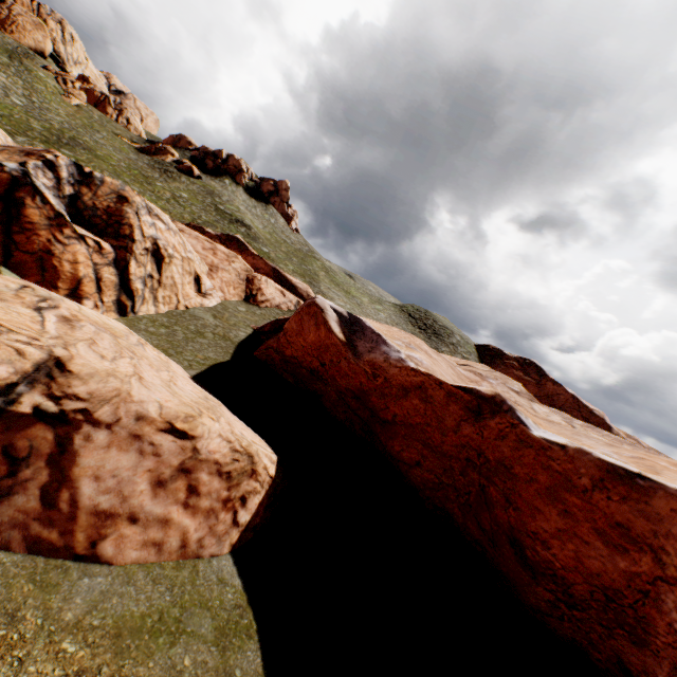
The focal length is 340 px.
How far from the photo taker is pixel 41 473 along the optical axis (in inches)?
327

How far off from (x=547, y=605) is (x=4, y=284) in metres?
22.1

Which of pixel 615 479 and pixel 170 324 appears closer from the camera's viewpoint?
pixel 615 479

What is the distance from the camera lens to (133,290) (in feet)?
61.2

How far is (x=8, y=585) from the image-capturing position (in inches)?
282

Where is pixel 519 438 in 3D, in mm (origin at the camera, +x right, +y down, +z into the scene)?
(6666, 3673, 12438)

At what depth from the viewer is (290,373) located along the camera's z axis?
2086cm

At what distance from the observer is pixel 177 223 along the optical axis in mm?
30359

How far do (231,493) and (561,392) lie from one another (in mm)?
55592

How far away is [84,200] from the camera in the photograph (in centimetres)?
1819

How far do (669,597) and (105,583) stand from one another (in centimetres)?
1559

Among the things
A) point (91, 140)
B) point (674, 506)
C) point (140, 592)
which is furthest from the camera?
point (91, 140)

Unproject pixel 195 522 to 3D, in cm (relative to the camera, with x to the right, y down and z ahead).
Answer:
(-414, 529, 977)

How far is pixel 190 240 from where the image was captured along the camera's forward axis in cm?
2939

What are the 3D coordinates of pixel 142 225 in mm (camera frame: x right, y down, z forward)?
(-11458, -6578, 19766)

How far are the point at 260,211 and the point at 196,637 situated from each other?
2697 inches

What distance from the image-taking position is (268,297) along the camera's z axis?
31.2 m

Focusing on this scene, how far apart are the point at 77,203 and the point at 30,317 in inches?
441

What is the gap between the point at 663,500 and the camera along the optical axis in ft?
32.3

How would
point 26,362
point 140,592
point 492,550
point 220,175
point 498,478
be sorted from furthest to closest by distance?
1. point 220,175
2. point 492,550
3. point 498,478
4. point 26,362
5. point 140,592

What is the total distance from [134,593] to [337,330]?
12.9 m

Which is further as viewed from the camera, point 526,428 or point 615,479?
point 526,428

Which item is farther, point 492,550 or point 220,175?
point 220,175
